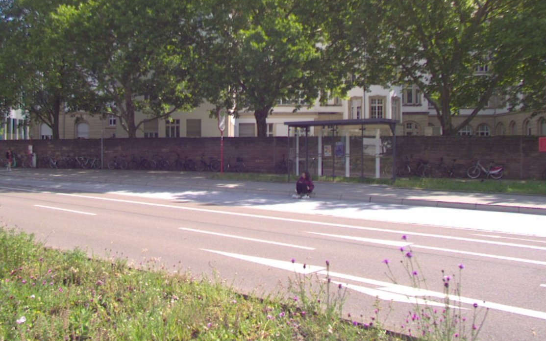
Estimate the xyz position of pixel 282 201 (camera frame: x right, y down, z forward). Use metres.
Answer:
(0.25, 0.99, 16.28)

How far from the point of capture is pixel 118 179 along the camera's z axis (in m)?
24.9

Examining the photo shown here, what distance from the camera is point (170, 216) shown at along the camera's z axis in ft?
38.0

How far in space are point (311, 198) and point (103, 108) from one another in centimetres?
2406

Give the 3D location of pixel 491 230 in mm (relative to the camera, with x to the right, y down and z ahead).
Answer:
(4402, 1160, 10708)

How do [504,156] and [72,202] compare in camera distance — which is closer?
[72,202]

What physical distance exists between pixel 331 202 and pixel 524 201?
207 inches

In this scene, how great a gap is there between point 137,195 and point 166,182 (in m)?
4.12

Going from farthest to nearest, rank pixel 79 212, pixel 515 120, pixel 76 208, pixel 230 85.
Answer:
pixel 515 120, pixel 230 85, pixel 76 208, pixel 79 212

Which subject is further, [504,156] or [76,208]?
[504,156]

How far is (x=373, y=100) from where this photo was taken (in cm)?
5648

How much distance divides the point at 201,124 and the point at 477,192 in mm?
30643

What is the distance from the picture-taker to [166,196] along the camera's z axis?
707 inches

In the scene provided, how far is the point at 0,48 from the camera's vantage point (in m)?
33.6

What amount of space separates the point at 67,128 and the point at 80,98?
27.8 m

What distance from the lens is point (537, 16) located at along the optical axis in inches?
909

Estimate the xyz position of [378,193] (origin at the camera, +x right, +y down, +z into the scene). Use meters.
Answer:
(3.43, 0.72, 16.86)

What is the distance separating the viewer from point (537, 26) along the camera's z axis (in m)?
20.5

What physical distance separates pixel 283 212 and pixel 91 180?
49.2ft

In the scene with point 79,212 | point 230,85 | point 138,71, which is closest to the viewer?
point 79,212

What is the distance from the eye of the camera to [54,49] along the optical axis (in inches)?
983

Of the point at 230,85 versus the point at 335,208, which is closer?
the point at 335,208

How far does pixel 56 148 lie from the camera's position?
3637 cm
